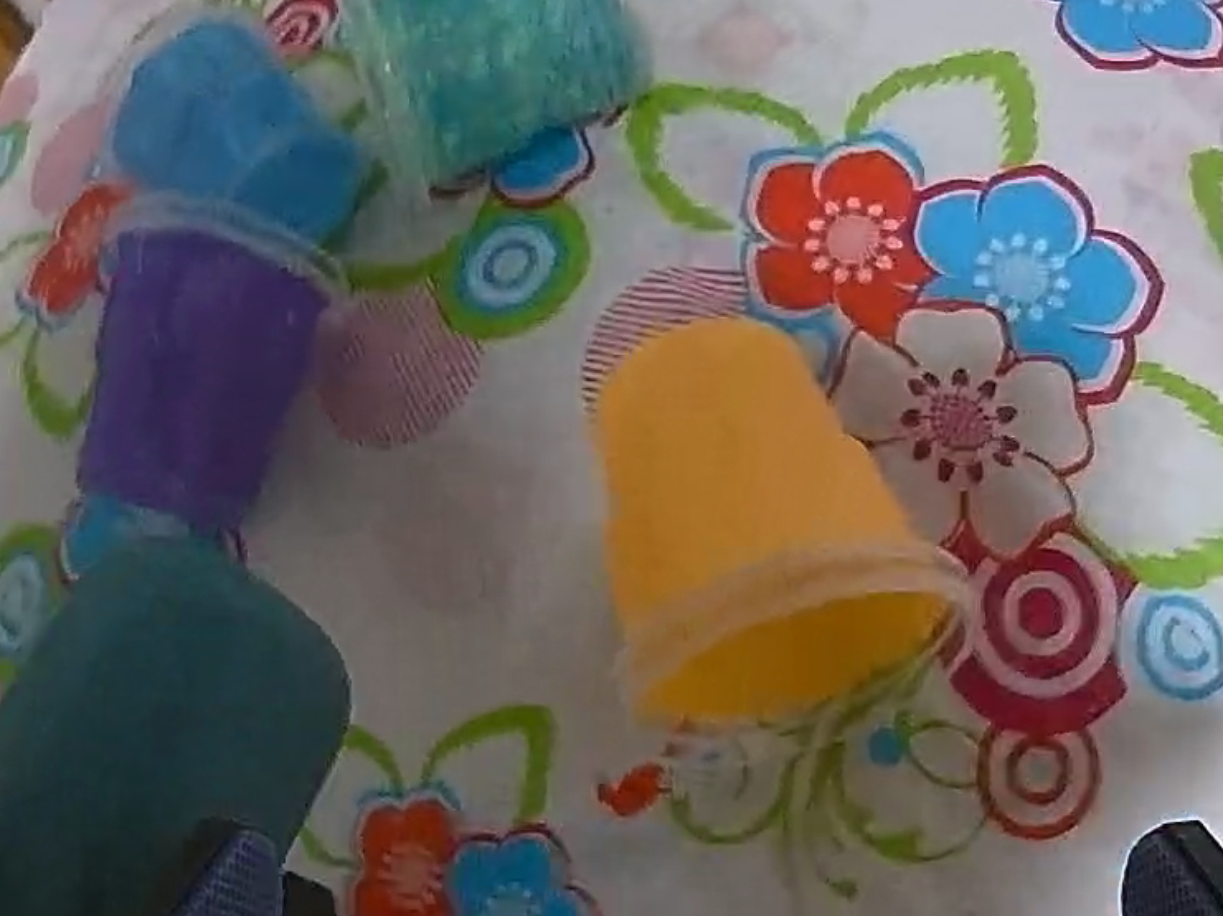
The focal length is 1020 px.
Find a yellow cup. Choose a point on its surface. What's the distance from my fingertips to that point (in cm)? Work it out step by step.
Where the fingertips would meet: at (708, 821), depth ≈ 12.9 cm
Yellow cup: at (768, 568), depth ≈ 17.7 cm
Forward = object depth - fingertip depth = 17.7 - 12.9 = 4.8 cm
Right of the fingertips ≈ 1.1 cm
Down from the fingertips ≈ -3.2 cm
Distance = √(forward² + right² + down²) = √(4.8² + 1.1² + (-3.2)²) = 5.9 cm
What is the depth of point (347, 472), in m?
0.284
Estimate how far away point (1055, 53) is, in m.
0.295
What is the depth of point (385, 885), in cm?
24.1
